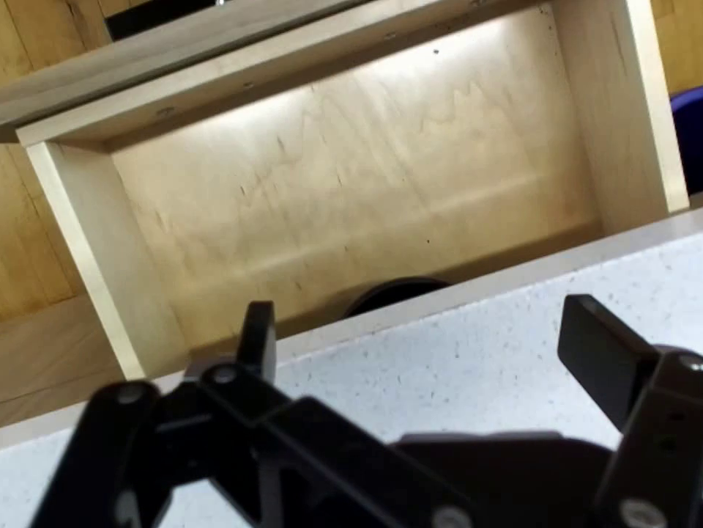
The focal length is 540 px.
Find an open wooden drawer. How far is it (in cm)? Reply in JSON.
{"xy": [357, 169], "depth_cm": 40.8}
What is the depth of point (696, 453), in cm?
8.5
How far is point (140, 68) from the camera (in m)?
0.296
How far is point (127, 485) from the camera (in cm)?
8.6
